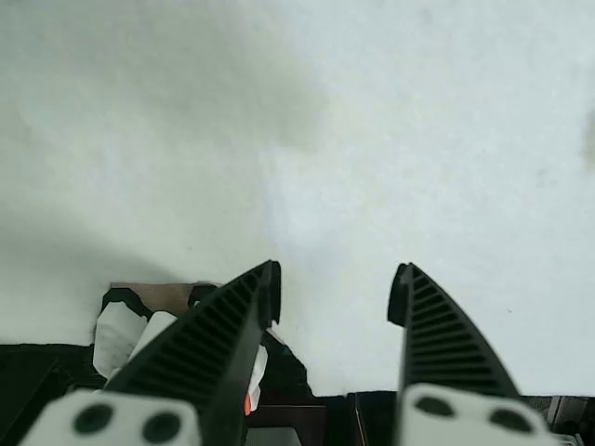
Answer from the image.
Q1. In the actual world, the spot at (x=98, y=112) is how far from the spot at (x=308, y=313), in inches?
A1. Estimated: 5.7 inches.

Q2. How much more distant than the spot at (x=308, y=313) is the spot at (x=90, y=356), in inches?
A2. The spot at (x=90, y=356) is farther by 2.2 inches.

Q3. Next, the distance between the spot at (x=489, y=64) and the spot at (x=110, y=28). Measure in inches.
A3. That's roughly 5.6 inches.

